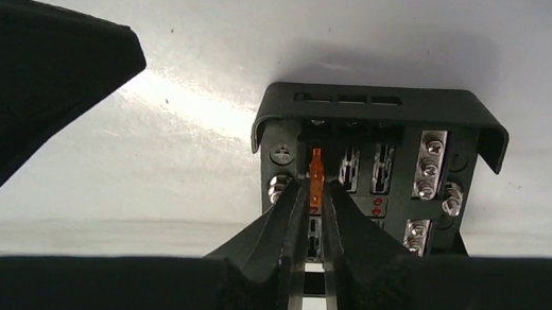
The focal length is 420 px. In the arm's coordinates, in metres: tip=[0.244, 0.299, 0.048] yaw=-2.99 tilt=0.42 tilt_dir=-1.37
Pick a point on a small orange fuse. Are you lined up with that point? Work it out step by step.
Small orange fuse: at (316, 167)
Spot straight below the gripper: (307, 181)
Offset right in the image ≈ 0.004 m
Offset up in the image ≈ 0.005 m
Image right, in the arm's axes = (cos(yaw), sin(yaw)) = (cos(-2.99), sin(-2.99)) = (-0.989, -0.151)
Image up, in the arm's axes = (-sin(yaw), cos(yaw)) = (0.151, -0.989)
Move = offset right × image right + offset up × image up = 0.004 × (-0.989, -0.151) + 0.005 × (0.151, -0.989) = (-0.003, -0.006) m
New position = tip + move = (0.244, 0.299) + (-0.003, -0.006) = (0.241, 0.293) m
Distance to move = √((-0.003)² + (-0.006)²) = 0.007 m
Lined up (within 0.02 m)? 0.007 < 0.02, so yes
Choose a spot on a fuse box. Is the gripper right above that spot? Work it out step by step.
Fuse box: at (377, 106)
Spot straight below the gripper: (307, 181)
Offset right in the image ≈ 0.025 m
Offset up in the image ≈ 0.025 m
Image right, in the arm's axes = (cos(yaw), sin(yaw)) = (cos(-2.99), sin(-2.99)) = (-0.989, -0.151)
Image up, in the arm's axes = (-sin(yaw), cos(yaw)) = (0.151, -0.989)
Move = offset right × image right + offset up × image up = 0.025 × (-0.989, -0.151) + 0.025 × (0.151, -0.989) = (-0.021, -0.029) m
New position = tip + move = (0.244, 0.299) + (-0.021, -0.029) = (0.223, 0.270) m
Distance to move = √((-0.021)² + (-0.029)²) = 0.036 m
Lined up (within 0.02 m)? 0.036 ≥ 0.02, so no
